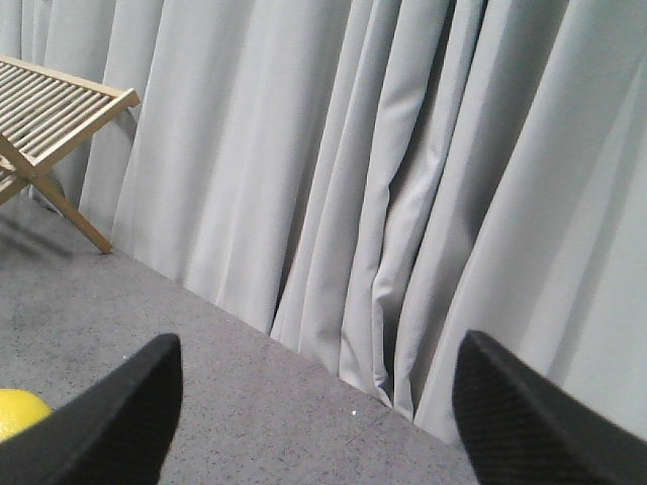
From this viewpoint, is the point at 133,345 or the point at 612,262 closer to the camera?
the point at 612,262

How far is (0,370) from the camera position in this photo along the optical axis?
481mm

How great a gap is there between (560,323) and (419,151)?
0.236 metres

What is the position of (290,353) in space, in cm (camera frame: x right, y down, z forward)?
(-4.9, 16.3, 66.4)

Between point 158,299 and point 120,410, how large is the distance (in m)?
0.675

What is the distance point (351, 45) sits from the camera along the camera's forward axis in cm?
58.3

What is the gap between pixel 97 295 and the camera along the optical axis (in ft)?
2.250

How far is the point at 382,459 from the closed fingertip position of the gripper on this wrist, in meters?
0.432

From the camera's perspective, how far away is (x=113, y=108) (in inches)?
30.22

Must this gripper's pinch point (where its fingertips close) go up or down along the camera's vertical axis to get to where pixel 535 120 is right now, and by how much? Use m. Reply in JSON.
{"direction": "up", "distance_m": 0.139}

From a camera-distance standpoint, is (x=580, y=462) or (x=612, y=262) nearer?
(x=580, y=462)

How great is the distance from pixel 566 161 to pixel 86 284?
0.633m

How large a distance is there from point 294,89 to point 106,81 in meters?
0.384

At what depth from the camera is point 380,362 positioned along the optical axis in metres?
0.588

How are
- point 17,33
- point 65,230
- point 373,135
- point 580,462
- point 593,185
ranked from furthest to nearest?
1. point 17,33
2. point 65,230
3. point 373,135
4. point 593,185
5. point 580,462

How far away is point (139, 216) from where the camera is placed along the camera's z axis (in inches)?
32.63

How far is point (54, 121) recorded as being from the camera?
78.9 cm

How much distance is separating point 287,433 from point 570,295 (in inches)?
12.61

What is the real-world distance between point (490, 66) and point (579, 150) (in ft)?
0.393

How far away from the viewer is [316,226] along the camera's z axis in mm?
627

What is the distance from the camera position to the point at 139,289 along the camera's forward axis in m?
0.737

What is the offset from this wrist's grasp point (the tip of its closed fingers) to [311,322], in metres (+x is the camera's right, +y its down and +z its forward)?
(-0.020, 0.087, 0.527)

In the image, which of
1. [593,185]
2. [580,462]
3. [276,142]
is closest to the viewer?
[580,462]

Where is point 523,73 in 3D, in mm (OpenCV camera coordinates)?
(200, -162, 509)

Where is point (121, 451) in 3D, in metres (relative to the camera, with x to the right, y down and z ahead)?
(-0.034, 0.036, 0.082)

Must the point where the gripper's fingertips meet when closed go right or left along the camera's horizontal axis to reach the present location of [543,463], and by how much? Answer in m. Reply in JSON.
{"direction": "right", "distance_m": 0.033}

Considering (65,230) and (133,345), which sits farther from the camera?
(65,230)
